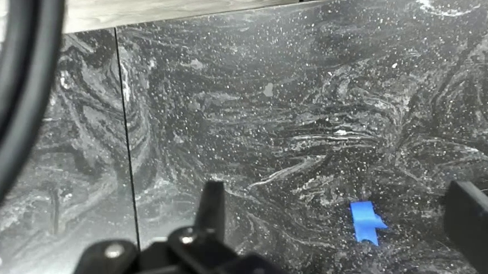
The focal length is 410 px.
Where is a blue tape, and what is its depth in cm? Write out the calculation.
Location: (369, 222)
Opposite edges: (366, 201), (373, 244)
Apparent span = √((373 − 366)² + (244 − 201)²) = 44 px
Actual span ≈ 5.6 cm
Distance = focal length × actual span ÷ apparent span = 410 × 5.6 ÷ 44 = 52.2 cm
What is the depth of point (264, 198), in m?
0.506
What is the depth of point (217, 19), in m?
0.497
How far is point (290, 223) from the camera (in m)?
0.507
